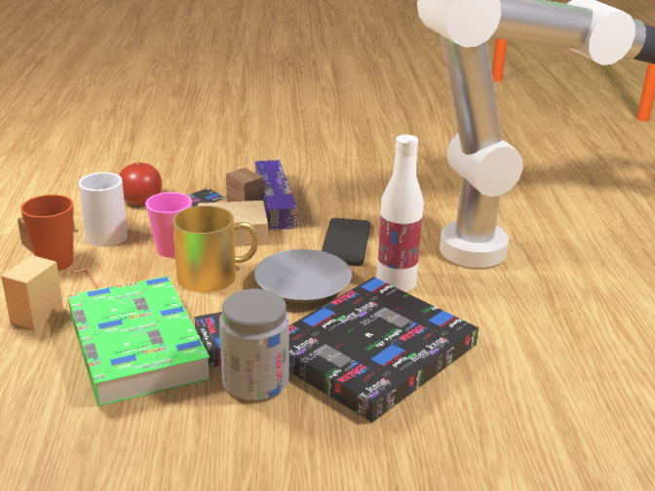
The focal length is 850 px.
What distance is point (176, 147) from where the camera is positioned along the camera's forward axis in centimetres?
171.4

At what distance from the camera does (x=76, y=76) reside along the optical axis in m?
2.08

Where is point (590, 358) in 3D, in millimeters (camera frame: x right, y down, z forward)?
(348, 149, 1136)

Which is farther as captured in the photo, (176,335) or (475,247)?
(475,247)

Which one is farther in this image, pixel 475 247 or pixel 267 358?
pixel 475 247

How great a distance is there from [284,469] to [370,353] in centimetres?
20.6

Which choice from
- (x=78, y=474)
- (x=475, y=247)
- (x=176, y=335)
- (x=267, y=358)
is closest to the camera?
(x=78, y=474)

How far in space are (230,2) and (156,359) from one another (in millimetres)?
1937

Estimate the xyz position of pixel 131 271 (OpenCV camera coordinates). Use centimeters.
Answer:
(-29.9, 3.9, 129.7)

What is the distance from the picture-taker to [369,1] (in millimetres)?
2802

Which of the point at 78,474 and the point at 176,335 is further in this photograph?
the point at 176,335

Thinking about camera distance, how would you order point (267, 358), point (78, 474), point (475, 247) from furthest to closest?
1. point (475, 247)
2. point (267, 358)
3. point (78, 474)

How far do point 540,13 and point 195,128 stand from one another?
84.4cm

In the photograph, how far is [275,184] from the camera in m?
1.49

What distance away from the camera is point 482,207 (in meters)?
1.30

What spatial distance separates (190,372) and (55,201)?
41.0 cm

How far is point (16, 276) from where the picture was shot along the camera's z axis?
1.13 m

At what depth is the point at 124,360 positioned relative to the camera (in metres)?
1.05

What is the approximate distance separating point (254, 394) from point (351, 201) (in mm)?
572

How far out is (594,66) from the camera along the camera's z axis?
7.363 ft

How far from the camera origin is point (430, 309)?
117.3 cm

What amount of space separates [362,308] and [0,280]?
543 mm

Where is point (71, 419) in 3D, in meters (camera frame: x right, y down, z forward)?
(-0.301, 0.205, 1.004)
